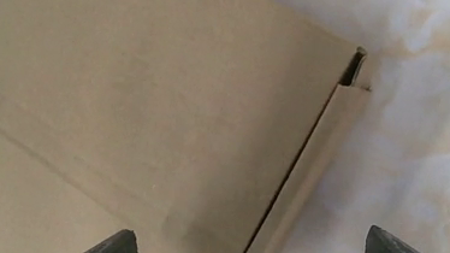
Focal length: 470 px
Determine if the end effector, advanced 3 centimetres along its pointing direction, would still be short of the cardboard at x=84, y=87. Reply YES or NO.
YES
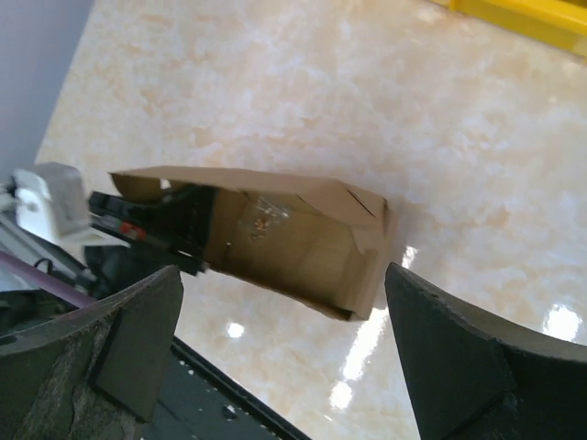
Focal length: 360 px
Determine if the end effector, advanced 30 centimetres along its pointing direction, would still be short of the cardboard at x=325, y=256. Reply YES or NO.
NO
